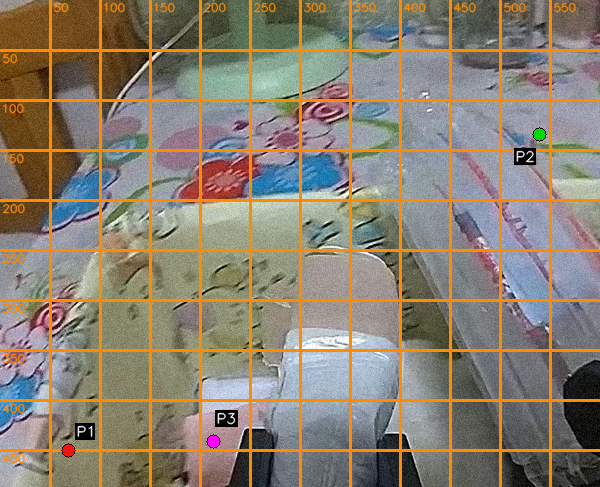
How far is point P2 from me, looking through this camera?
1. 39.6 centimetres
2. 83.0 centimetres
1
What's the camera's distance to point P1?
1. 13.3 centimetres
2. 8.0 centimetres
1
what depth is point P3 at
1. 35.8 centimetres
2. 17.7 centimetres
2
